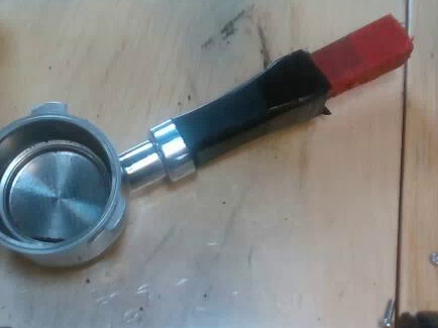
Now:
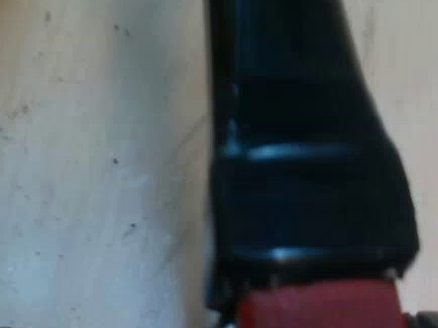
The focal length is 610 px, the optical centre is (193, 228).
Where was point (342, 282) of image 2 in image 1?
moved
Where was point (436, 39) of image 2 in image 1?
[361, 168]
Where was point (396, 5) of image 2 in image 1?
[326, 139]
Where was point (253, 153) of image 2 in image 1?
moved
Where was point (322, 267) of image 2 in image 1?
moved
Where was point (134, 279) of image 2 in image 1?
out of view
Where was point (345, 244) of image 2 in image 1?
moved
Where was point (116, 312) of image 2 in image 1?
out of view
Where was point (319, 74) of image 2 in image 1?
moved
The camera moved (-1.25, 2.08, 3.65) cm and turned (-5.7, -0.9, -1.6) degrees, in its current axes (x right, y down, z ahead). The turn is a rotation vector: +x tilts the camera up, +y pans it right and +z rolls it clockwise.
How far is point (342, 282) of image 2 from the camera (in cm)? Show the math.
In image 1: it moved, so can't triangulate
Depth by eye ≈ 9.1 cm
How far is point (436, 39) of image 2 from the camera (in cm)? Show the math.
In image 1: (361, 168)
Lens distortion: small
With the camera's turn undone = (361, 168) rotated by (5.7, 0.9, 1.6) degrees = (376, 110)
Parallax in y = 110 - 39 = 71 px
Pixels from centre = 110 - 228 = -118 px
Depth = (focal length · move down - pixels from centre · move ahead) / parallax = (610 · 2.08 - (-118) · 3.65) / 71 = (1268.8 - (-430.7)) / 71 = 1699.5 / 71 = 23.9 cm
